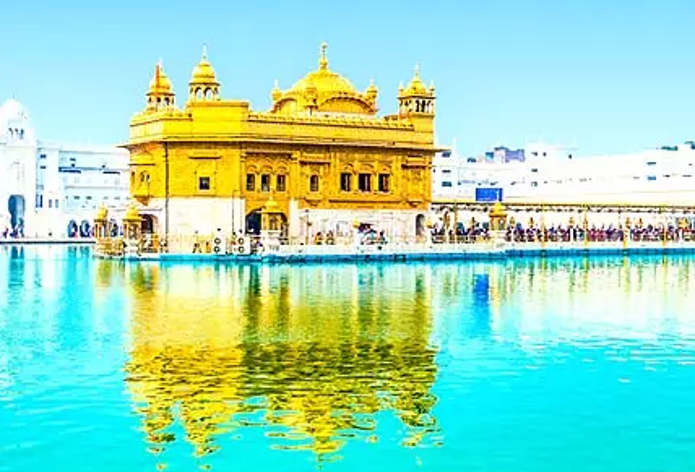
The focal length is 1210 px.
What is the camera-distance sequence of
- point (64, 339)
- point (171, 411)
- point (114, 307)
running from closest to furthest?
point (171, 411) → point (64, 339) → point (114, 307)

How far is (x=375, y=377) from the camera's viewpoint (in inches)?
671

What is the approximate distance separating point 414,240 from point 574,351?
40269 mm

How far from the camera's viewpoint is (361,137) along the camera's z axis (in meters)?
59.5

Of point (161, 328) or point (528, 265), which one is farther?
point (528, 265)

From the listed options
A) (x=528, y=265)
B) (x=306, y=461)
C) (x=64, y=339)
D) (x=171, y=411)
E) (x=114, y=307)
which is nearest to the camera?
(x=306, y=461)

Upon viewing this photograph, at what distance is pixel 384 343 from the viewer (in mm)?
21259

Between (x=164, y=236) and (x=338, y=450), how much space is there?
43.9 m

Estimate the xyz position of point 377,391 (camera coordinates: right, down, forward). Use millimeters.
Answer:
(390, 2028, 15788)

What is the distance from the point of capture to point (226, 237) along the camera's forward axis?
54.7 m

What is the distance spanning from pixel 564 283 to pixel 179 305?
624 inches

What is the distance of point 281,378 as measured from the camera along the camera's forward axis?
1683 cm

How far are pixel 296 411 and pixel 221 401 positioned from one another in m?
1.16

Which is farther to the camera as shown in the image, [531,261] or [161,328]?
[531,261]

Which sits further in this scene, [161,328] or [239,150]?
[239,150]

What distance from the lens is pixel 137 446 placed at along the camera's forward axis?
12365 mm

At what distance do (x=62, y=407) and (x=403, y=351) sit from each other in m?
7.05

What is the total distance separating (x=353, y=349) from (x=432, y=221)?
4376 centimetres

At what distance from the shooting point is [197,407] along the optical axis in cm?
1453

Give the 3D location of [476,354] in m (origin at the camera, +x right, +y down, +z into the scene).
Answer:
(2.13, 1.96, 20.03)

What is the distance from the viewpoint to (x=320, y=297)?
3192 cm

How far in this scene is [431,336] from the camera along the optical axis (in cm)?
2261

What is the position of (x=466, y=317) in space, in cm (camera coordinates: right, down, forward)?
(263, 179, 2680)
